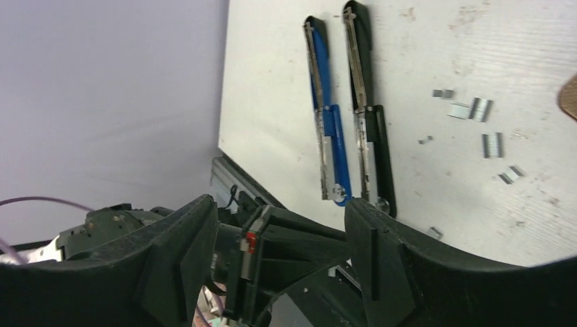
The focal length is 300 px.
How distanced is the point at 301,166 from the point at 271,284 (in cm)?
28.8

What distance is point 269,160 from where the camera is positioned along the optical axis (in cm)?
63.1

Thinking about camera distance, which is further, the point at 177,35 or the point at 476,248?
the point at 177,35

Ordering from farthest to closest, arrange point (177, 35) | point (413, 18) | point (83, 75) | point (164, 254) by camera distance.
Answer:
point (177, 35) > point (83, 75) > point (413, 18) > point (164, 254)

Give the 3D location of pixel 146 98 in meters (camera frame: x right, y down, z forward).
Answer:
(-0.342, -0.158, 0.715)

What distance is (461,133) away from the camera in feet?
1.01

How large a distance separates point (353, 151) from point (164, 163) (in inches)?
22.21

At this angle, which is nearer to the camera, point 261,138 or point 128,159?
point 261,138

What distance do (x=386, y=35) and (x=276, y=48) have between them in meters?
0.26

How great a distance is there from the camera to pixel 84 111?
2.144 ft

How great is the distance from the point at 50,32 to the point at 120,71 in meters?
0.13

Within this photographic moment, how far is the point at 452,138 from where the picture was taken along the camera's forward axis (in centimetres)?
31.7

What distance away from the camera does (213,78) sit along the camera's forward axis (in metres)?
0.79

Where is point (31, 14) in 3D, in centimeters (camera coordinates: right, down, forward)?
(-48.2, -27.8, 54.9)

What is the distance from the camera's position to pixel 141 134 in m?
0.74

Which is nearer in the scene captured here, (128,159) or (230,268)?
(230,268)

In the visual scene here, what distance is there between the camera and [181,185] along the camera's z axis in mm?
856

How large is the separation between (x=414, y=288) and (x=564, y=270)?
3.8 cm

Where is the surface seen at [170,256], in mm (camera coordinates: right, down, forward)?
(-35, 28, 88)

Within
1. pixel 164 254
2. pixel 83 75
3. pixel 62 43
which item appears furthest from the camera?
pixel 83 75

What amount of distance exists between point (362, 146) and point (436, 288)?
33.5cm

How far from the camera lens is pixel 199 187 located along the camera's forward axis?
0.89m

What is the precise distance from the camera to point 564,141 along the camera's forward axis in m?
0.24
